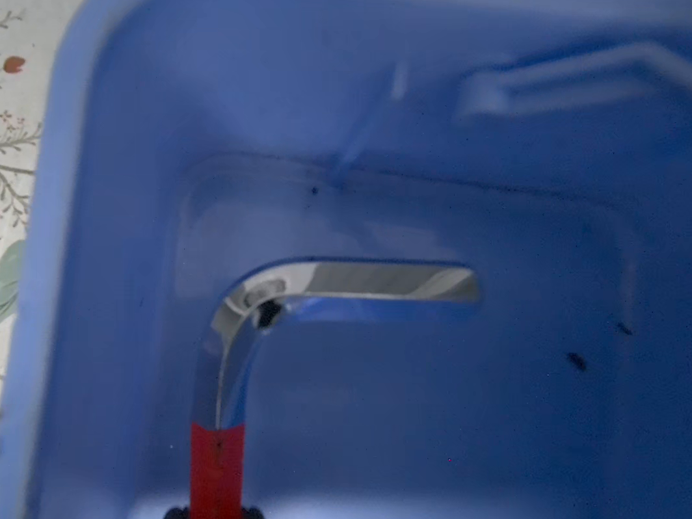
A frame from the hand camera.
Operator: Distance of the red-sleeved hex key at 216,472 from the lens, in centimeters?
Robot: That's 7.7cm.
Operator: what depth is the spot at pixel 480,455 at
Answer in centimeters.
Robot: I'd say 14.2cm.
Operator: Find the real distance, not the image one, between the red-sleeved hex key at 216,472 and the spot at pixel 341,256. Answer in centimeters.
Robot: They're about 7.5cm apart.
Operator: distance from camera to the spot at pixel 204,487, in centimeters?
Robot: It's roughly 7.6cm from the lens.
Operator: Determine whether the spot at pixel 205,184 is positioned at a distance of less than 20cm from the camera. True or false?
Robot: true
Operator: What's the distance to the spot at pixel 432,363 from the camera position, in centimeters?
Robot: It's 14.1cm away.
